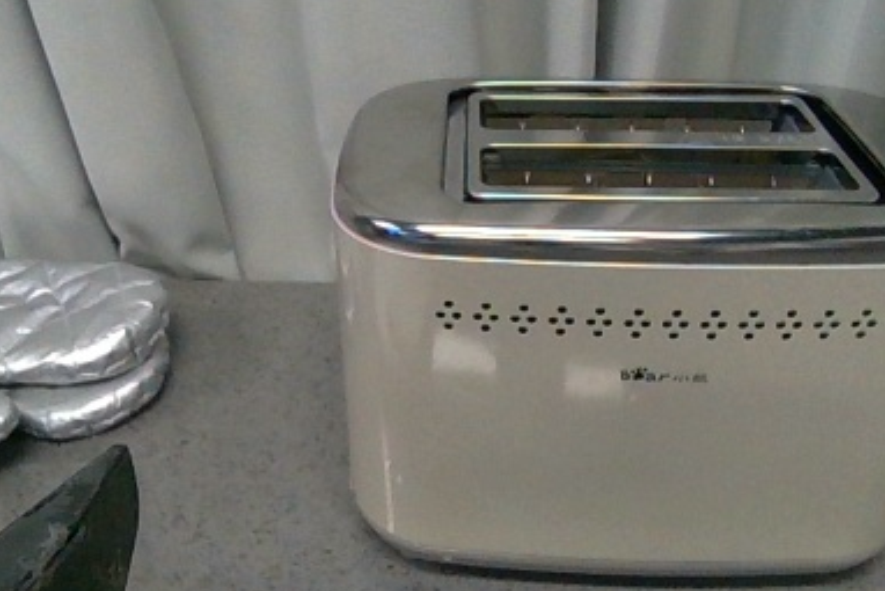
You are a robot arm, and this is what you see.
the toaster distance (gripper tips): 24 cm.
